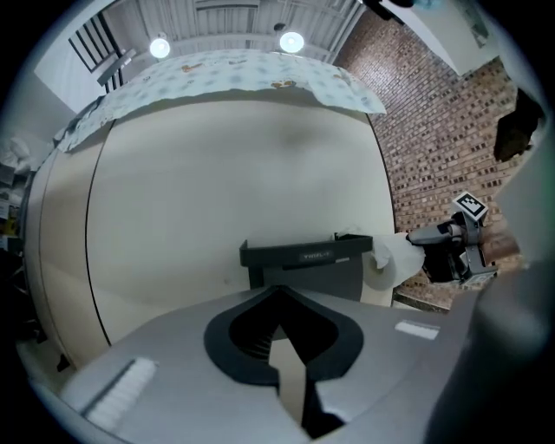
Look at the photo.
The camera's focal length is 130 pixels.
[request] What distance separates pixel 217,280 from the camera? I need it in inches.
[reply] Around 8 in
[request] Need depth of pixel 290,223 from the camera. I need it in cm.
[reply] Around 23 cm
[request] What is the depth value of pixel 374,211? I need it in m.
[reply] Around 0.27 m
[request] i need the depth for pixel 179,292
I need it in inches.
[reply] Around 7 in
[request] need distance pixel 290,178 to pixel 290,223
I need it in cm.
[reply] Around 9 cm
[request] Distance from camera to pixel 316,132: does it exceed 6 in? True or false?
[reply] True
